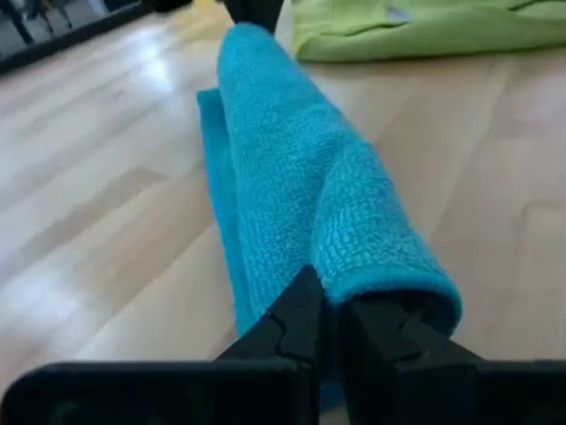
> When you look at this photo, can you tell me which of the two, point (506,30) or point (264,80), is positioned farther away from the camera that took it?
point (506,30)
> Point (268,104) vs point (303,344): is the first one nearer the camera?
Nope
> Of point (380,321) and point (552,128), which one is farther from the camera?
point (552,128)
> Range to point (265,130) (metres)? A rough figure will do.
0.16
